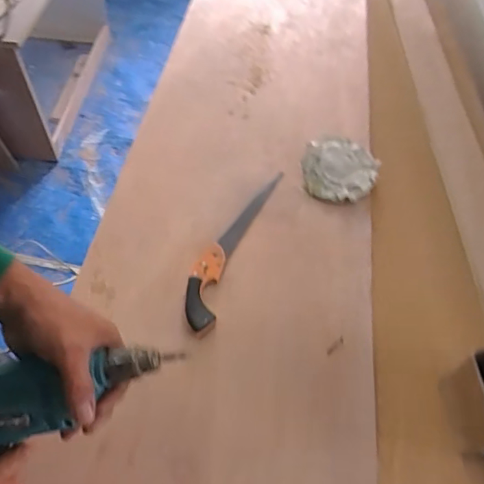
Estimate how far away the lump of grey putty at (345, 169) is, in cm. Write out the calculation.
Opposite edges: (301, 166), (380, 166)
Physical size: about 16.3 cm
Apparent size = 380 - 301 = 79 px
Focal length: about 460 px
Depth = focal length * physical size / apparent size = 460 * 16.3 / 79 = 94.9 cm
